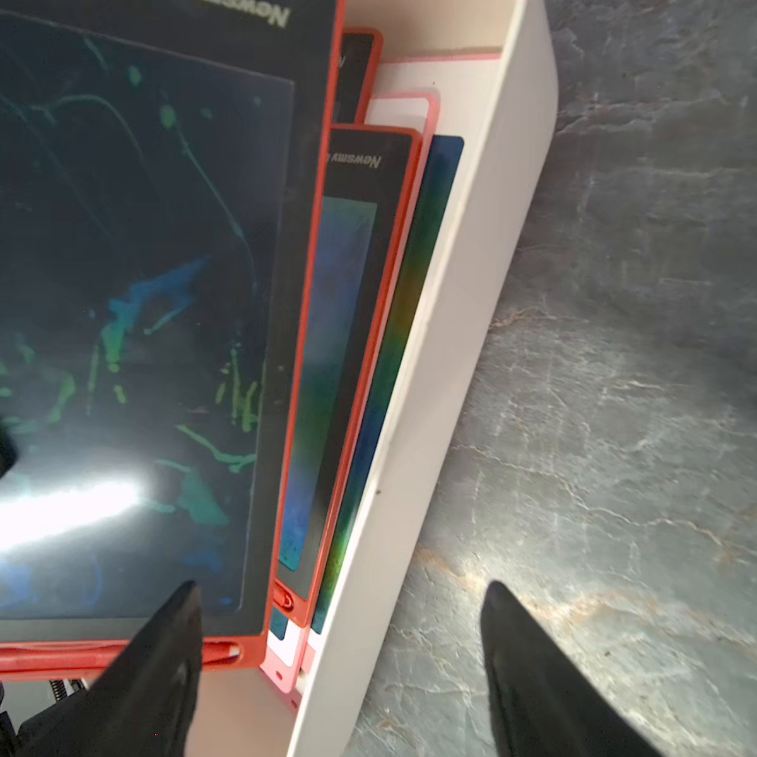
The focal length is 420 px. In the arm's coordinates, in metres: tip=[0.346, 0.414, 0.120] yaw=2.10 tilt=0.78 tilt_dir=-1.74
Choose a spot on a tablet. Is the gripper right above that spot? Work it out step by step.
Tablet: pixel (25, 211)
Where the gripper would land: (489, 499)
Offset right in the image ≈ -0.070 m
Offset up in the image ≈ 0.086 m
Image right, in the arm's axes = (cos(yaw), sin(yaw)) = (cos(2.10), sin(2.10)) = (-0.505, 0.863)
Image up, in the arm's axes = (-sin(yaw), cos(yaw)) = (-0.863, -0.505)
Move = offset right · image right + offset up · image up = -0.070 · (-0.505, 0.863) + 0.086 · (-0.863, -0.505) = (-0.039, -0.104) m
Target = tip + move = (0.346, 0.414) + (-0.039, -0.104) = (0.307, 0.310) m
Length of the move = √((-0.039)² + (-0.104)²) = 0.111 m
Lined up (within 0.02 m)? 0.111 ≥ 0.02, so no
